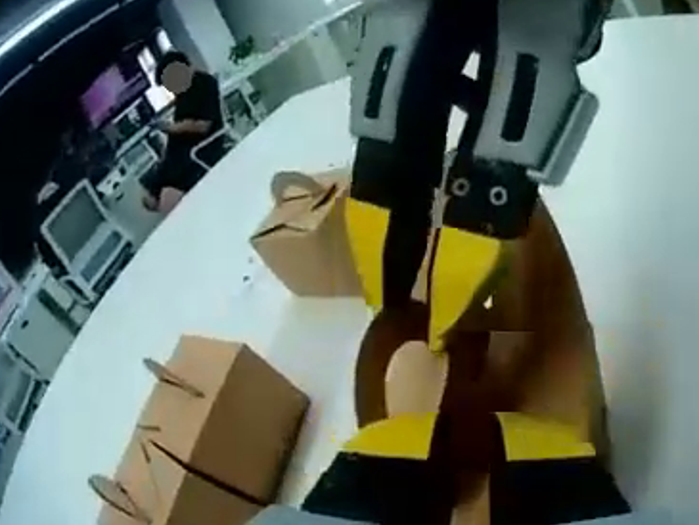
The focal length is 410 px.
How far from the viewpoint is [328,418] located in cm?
29.9

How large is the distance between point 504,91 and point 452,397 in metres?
0.101

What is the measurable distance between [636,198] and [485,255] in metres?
0.260

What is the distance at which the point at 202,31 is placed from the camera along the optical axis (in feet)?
16.290

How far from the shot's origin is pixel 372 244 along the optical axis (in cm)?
14.2

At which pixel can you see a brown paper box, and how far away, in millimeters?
(475, 351), 138 millimeters

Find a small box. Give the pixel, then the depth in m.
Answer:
[311, 234], 0.332 m

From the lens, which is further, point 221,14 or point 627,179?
point 221,14

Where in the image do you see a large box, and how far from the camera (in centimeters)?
(198, 456), 23.2 centimeters

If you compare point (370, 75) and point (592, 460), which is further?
point (370, 75)

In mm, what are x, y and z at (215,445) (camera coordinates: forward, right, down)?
(245, -97, 122)

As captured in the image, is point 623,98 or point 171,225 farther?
point 171,225

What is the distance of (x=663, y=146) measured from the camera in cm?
29.0

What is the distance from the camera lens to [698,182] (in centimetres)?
24.3

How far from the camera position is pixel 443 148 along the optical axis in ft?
0.469

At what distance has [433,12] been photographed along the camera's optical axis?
11.7 cm

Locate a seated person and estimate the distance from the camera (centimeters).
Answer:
[182,131], 216.7 centimeters

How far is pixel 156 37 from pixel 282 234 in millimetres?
6395

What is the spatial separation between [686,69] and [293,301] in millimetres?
575

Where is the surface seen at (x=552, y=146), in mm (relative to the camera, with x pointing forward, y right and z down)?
(98, 55, -32)

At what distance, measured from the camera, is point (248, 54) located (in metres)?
4.093
